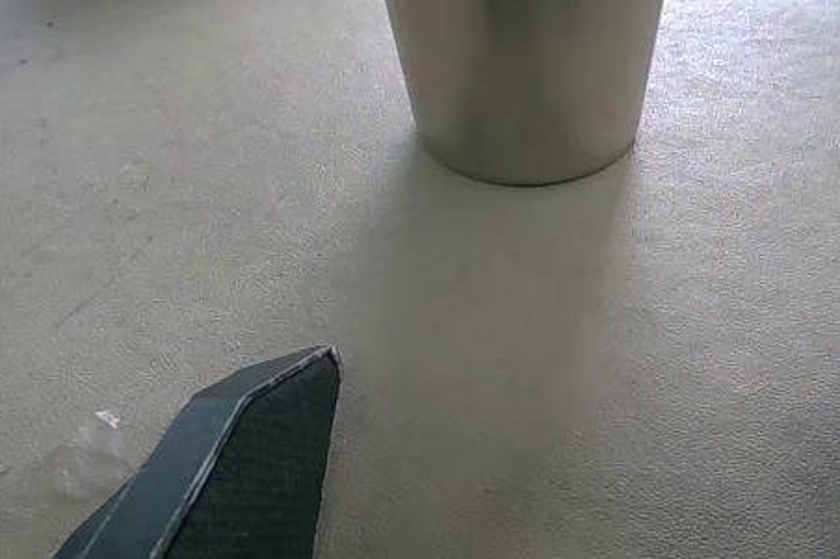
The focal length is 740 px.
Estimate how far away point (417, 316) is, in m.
0.117
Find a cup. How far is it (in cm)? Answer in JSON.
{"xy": [521, 19], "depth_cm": 11.3}
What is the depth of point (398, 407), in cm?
10.5
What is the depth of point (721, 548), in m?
0.089
